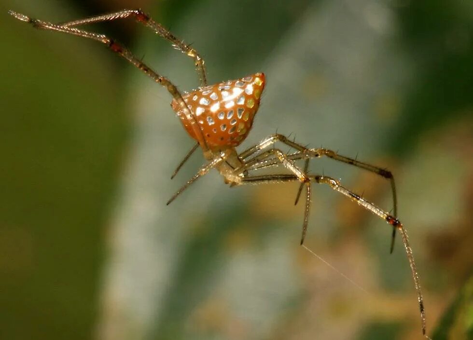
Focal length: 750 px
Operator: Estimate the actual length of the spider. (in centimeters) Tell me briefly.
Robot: Best guess, 1.6 cm.
